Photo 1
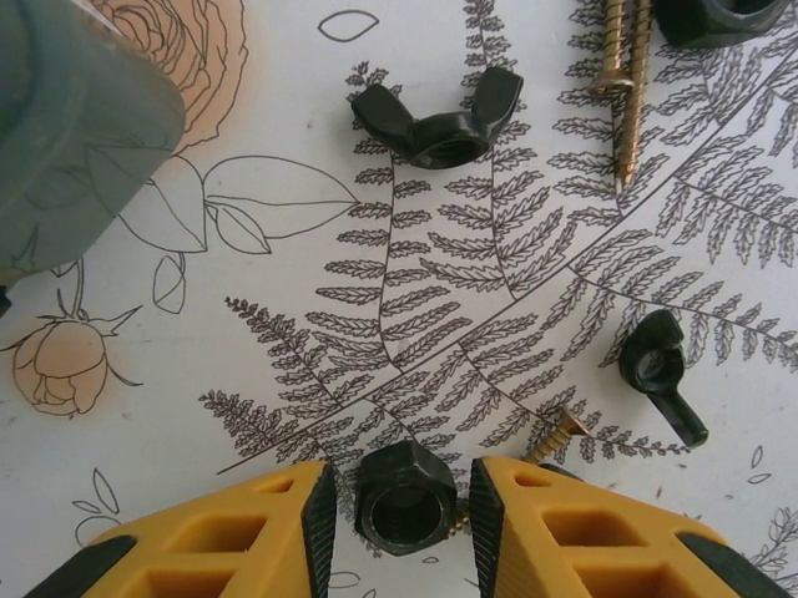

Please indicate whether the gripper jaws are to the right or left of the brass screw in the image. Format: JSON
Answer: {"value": "left"}
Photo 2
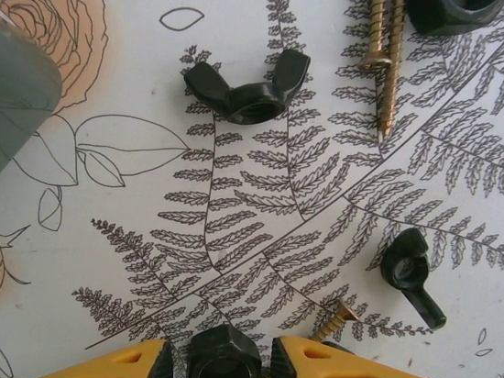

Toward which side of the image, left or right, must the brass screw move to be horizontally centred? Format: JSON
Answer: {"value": "left"}
